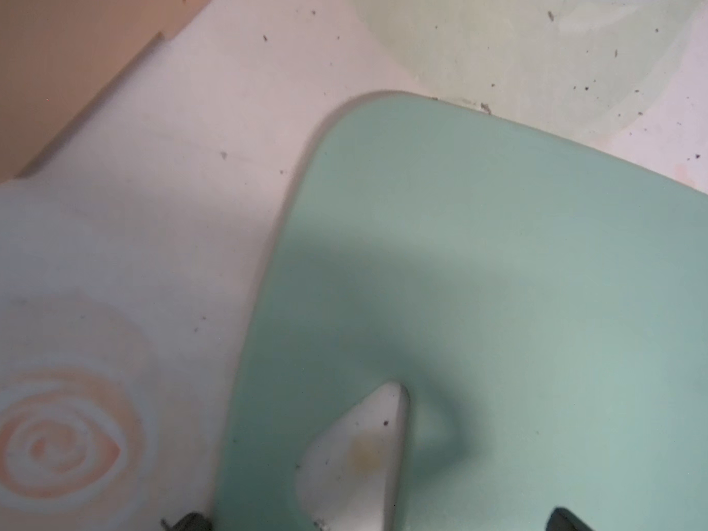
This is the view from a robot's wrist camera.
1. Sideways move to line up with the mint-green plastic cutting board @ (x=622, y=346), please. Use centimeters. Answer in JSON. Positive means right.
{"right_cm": 9.5}
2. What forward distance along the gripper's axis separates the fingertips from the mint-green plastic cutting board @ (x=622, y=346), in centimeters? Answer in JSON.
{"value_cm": 5.2}
